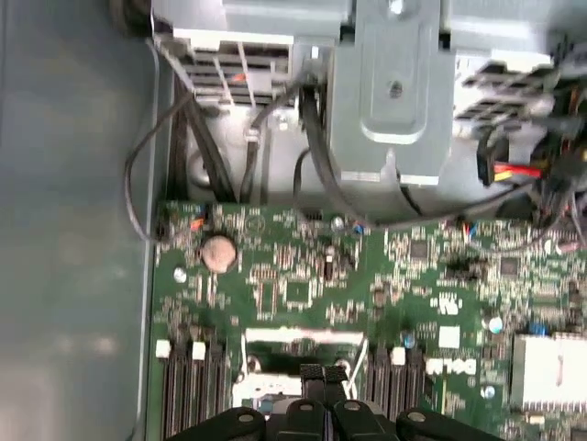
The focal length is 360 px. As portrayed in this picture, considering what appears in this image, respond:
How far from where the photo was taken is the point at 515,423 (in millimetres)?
226

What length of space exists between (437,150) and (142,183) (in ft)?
0.509

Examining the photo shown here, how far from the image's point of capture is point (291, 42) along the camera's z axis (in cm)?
14.4

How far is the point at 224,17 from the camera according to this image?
0.143m

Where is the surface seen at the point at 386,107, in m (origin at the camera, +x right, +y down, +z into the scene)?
(0.036, -0.046, 0.142)

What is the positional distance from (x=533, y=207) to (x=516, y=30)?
0.125m

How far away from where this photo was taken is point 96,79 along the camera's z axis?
151 millimetres

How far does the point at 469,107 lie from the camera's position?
0.685ft

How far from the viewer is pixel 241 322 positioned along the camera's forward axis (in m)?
0.222

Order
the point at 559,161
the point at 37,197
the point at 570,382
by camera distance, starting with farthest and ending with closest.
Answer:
the point at 570,382, the point at 559,161, the point at 37,197

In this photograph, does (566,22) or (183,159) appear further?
(183,159)

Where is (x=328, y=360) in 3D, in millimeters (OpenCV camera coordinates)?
(22, 83, 223)

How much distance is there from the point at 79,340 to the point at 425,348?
0.189 metres

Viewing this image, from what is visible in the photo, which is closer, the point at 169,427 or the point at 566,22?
the point at 566,22

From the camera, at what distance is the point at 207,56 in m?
0.162

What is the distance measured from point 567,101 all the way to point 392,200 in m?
0.105

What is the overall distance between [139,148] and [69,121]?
53 mm

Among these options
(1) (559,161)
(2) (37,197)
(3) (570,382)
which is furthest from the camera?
(3) (570,382)

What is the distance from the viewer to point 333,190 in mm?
160

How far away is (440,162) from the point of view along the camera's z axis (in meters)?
0.143

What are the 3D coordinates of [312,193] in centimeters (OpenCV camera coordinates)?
(1.2, -2.1, 23.8)

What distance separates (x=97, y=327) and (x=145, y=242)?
2.45 inches

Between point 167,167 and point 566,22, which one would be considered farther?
point 167,167
